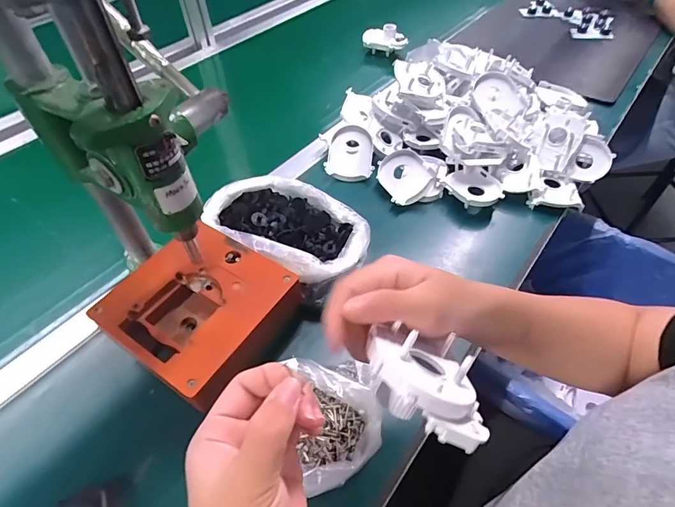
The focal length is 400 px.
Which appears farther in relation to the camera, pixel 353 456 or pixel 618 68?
pixel 618 68

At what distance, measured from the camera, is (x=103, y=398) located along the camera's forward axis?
411 millimetres

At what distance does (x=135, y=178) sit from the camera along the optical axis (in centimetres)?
28.0

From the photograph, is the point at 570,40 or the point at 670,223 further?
the point at 670,223

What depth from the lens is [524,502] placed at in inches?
12.04

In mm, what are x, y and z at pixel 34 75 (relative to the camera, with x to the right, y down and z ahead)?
(-216, -128, 286)

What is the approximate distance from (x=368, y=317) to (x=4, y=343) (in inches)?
17.71

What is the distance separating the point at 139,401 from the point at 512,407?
478 mm

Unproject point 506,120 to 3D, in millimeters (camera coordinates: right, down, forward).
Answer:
(250, -196, 589)

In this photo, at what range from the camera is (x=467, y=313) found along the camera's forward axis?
0.871 ft

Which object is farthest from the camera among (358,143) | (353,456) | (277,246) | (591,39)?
(591,39)

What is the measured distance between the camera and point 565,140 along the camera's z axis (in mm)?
555

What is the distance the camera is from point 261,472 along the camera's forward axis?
0.570 feet

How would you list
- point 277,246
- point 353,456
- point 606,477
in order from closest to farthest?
point 606,477, point 353,456, point 277,246

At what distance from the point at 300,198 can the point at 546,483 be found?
1.313ft

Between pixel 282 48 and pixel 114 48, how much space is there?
114.7cm

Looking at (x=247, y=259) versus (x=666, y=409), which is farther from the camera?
(x=247, y=259)

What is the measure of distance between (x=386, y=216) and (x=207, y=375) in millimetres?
321

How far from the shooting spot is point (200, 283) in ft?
1.370

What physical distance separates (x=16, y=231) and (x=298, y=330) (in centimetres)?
42.1

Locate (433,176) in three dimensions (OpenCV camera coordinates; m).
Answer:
(0.131, -0.105, 0.545)

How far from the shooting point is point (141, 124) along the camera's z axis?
0.823 ft

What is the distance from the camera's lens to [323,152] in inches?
24.56
